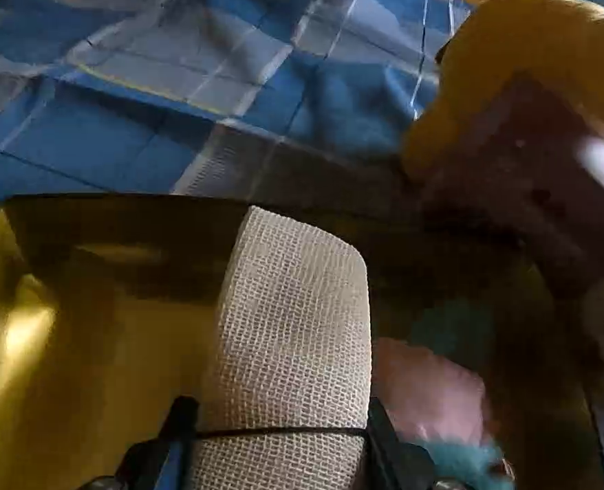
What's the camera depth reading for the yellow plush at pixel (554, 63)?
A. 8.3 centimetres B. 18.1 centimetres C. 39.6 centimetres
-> B. 18.1 centimetres
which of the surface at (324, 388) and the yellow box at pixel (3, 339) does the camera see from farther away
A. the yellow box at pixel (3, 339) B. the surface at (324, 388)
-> A. the yellow box at pixel (3, 339)
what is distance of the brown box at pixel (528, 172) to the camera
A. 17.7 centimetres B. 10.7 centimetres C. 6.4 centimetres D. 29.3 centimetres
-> A. 17.7 centimetres
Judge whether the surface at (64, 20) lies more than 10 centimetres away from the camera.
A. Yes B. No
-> A. Yes
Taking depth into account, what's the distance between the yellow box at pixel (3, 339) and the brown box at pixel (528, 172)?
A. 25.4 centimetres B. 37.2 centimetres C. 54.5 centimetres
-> A. 25.4 centimetres
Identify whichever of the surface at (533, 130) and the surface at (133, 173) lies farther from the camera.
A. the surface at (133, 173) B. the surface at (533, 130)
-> A. the surface at (133, 173)
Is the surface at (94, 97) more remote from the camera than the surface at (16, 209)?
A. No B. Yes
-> B. Yes
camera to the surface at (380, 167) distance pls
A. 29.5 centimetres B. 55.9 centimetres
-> A. 29.5 centimetres
